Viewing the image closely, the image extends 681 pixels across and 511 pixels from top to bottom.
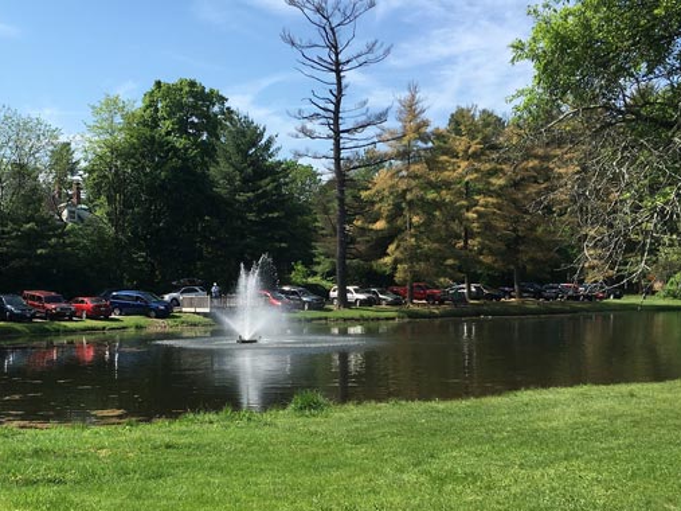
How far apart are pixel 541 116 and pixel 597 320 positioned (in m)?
41.2

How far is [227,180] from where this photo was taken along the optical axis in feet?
208

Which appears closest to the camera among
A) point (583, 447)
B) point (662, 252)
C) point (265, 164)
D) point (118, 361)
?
point (662, 252)

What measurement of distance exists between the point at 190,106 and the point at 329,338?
43.7 metres

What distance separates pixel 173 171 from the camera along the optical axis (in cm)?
6095

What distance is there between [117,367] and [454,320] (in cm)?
3051

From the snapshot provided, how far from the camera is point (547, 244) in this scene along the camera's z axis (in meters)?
66.1

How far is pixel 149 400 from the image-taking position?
59.4 ft

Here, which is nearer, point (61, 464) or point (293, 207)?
point (61, 464)

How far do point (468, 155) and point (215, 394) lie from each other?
4701 centimetres

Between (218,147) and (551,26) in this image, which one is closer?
(551,26)

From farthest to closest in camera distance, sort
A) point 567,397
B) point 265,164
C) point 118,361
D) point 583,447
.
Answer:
point 265,164 → point 118,361 → point 567,397 → point 583,447

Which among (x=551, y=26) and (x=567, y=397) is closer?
(x=551, y=26)

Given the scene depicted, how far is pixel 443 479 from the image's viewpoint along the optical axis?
27.3 ft

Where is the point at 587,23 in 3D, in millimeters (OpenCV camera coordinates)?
(3828, -3596, 11910)

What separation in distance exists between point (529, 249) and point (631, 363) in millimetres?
40518

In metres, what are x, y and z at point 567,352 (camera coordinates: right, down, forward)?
(8.63, 3.71, 29.22)

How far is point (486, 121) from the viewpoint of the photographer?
215 ft

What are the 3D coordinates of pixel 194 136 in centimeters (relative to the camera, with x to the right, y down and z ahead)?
(-1428, -1159, 7296)

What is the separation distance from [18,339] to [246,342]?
1329cm

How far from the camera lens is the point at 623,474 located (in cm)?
843

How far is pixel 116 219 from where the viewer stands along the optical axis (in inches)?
2438

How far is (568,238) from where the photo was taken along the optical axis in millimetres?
9563
